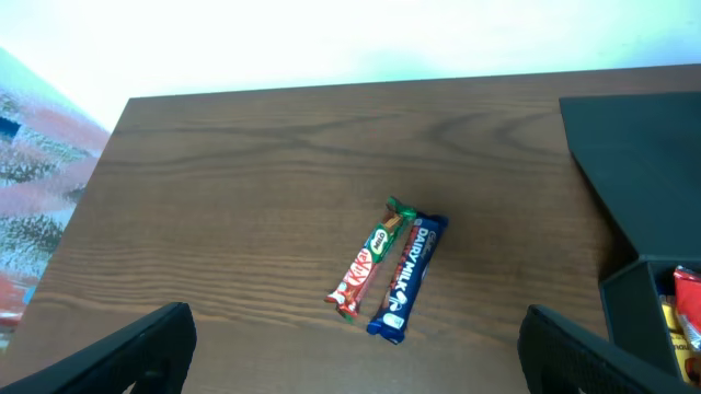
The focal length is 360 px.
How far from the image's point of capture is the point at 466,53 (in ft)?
1.618

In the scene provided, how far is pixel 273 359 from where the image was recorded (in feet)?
1.233

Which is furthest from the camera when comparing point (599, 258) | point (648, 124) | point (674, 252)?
point (648, 124)

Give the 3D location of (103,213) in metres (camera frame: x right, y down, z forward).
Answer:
(-0.361, 0.024, 0.509)

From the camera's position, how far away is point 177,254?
0.456 meters

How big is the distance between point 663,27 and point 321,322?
544 mm

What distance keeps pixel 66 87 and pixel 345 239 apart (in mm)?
619

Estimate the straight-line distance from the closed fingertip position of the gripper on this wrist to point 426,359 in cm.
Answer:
29.4

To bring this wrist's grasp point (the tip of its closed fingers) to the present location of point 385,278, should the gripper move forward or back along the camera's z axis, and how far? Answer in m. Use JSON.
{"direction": "forward", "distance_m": 0.295}

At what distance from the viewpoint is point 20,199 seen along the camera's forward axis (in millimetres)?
665

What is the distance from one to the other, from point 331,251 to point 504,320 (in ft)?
0.650

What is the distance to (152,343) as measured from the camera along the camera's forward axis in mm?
78

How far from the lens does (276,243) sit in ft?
1.436

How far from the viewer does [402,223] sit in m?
0.404

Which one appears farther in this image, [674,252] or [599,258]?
[599,258]

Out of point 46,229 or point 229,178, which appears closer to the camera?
point 229,178

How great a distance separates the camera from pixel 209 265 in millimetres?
441

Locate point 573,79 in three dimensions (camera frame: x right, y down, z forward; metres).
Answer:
(0.293, -0.157, 0.470)

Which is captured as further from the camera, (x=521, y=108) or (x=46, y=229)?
(x=46, y=229)

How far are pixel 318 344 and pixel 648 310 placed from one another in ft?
0.968

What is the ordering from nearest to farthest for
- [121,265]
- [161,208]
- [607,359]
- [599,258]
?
[607,359]
[599,258]
[121,265]
[161,208]

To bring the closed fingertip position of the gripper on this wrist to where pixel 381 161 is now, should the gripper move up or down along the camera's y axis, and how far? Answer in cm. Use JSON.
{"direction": "up", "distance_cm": 8.0}

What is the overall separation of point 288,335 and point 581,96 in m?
0.463

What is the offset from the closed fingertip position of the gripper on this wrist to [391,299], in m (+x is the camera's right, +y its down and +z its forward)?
(0.040, 0.070, 0.266)

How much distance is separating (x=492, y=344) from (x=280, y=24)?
1.567ft

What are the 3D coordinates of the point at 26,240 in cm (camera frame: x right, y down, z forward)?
(-62.6, 8.3, 67.5)

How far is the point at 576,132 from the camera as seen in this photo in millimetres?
431
